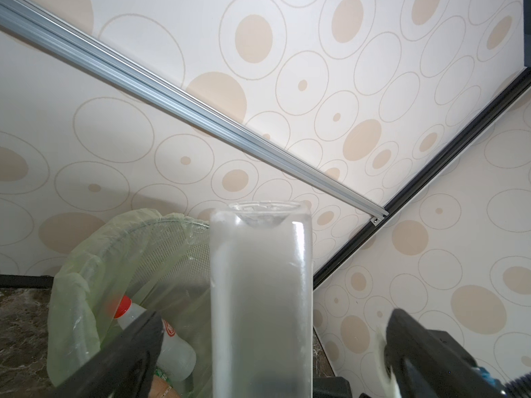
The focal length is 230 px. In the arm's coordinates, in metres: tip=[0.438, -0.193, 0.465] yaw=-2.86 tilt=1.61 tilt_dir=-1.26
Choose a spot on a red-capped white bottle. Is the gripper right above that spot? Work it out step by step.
Red-capped white bottle: pixel (177, 359)
Going straight down, the gripper lands at: (214, 382)
Offset right in the image ≈ 0.064 m (measured parallel to the ground, though from here the point appears left of the landing spot)
Offset up in the image ≈ 0.197 m
Image right, in the arm's axes = (cos(yaw), sin(yaw)) = (cos(-2.86), sin(-2.86)) = (-0.961, -0.278)
Image up, in the arm's axes = (-sin(yaw), cos(yaw)) = (0.278, -0.961)
Move = offset right × image right + offset up × image up = 0.064 × (-0.961, -0.278) + 0.197 × (0.278, -0.961) = (-0.007, -0.207) m
Goal = tip + move = (0.438, -0.193) + (-0.007, -0.207) = (0.431, -0.400) m
Distance to move = √((-0.007)² + (-0.207)²) = 0.207 m
Lined up (within 0.02 m)? 0.207 ≥ 0.02, so no
